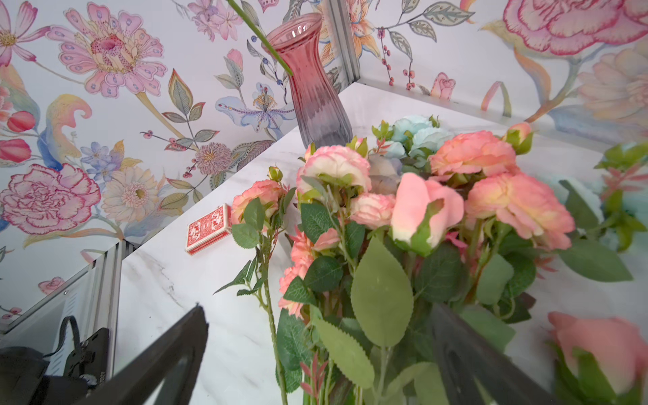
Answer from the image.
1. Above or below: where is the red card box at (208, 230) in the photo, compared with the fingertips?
above
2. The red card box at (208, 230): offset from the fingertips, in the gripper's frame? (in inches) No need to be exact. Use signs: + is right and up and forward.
(-8, -7, 12)
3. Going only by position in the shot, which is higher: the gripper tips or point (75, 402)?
the gripper tips
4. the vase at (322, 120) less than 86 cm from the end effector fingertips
yes
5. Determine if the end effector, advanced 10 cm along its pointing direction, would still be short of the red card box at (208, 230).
yes
